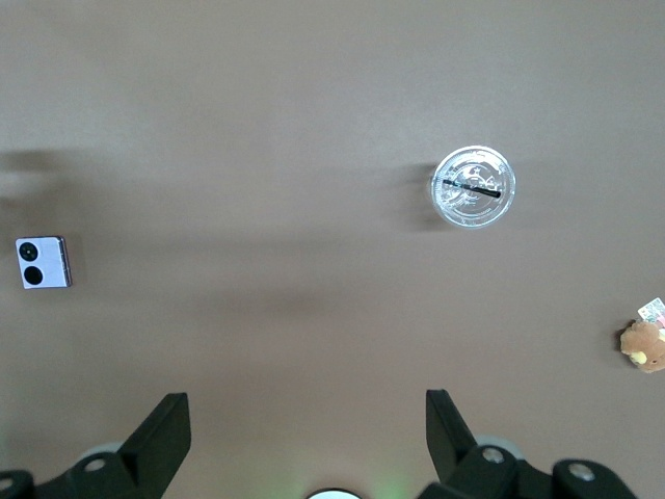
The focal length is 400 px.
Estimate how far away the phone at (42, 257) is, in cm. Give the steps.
Real size ~ 8.4 cm
Edges: (39, 237), (47, 287)
Size in the image = sqrt((47 - 39)**2 + (287 - 237)**2) = 51 px
Distance from the camera = focal length * real size / size in the image = 400 * 8.4 / 51 = 65.9 cm
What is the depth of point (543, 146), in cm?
59.2
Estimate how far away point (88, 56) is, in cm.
60.9
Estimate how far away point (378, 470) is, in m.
0.707
